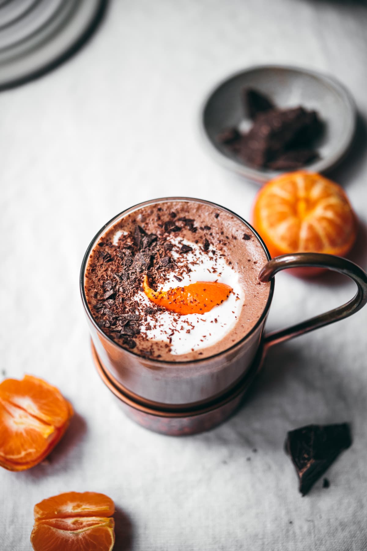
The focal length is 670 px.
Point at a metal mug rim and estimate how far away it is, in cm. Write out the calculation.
Position in the image: (167, 200)
Edges: (82, 259), (271, 301)
Size in the image = √((271 - 82)² + (301 - 259)²) = 194 px
True size ≈ 8.5 cm
Distance = focal length · true size / size in the image = 670 · 8.5 / 194 = 29.4 cm
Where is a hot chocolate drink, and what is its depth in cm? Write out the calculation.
Position in the image: (176, 280)
Edges: (86, 287), (269, 283)
Size in the image = √((269 - 86)² + (287 - 283)²) = 183 px
True size ≈ 8.1 cm
Distance = focal length · true size / size in the image = 670 · 8.1 / 183 = 29.7 cm
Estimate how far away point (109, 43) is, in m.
0.461
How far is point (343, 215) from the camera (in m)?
0.360
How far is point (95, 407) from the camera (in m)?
0.339
